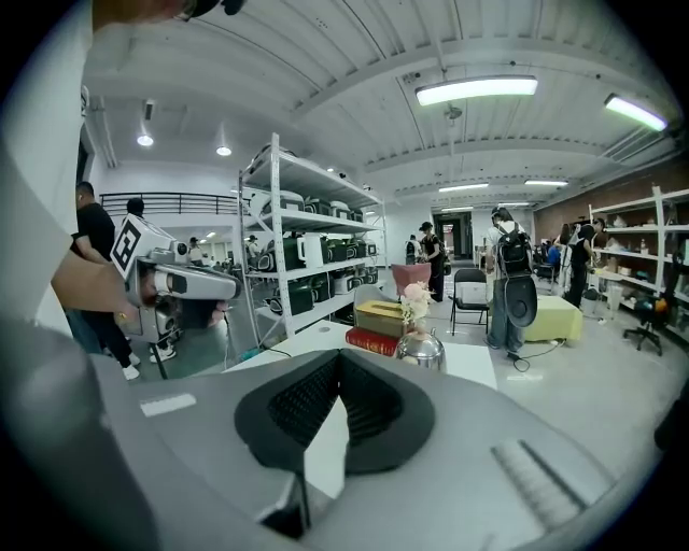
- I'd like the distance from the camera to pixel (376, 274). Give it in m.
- 2.373 meters
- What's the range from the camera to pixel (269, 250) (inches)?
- 44.9 inches
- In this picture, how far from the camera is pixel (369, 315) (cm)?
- 60.6 centimeters
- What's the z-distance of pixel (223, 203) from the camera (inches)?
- 213.6 inches
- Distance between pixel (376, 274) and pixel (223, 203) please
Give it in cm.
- 665.2 centimeters
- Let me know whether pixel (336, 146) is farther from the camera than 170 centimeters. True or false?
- true
